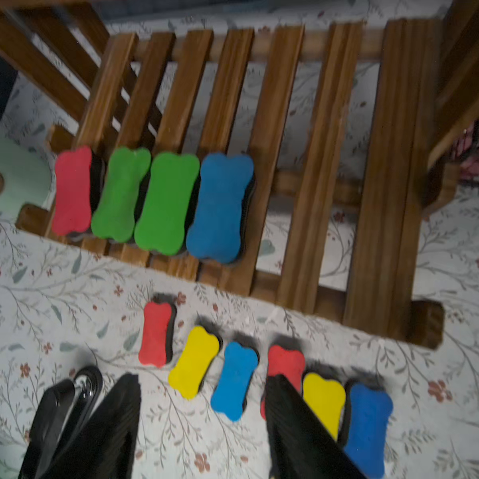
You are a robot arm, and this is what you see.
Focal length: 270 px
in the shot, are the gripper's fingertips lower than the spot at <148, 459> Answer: no
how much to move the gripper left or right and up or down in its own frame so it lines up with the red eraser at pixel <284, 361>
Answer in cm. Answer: right: 8.3cm / down: 15.0cm
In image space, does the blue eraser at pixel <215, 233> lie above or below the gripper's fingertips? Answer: above
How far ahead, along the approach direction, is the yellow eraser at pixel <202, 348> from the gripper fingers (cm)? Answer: approx. 16.0cm
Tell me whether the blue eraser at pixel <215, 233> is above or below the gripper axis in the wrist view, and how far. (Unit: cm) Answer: up: 0.9cm
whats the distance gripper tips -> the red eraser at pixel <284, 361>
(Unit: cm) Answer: approx. 21.8cm
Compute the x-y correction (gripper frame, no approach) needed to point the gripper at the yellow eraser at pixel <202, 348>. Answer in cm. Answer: left: 0.5cm / down: 16.0cm
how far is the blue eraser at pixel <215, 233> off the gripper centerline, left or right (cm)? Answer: right: 0.6cm
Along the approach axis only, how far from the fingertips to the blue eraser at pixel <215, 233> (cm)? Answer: approx. 9.7cm
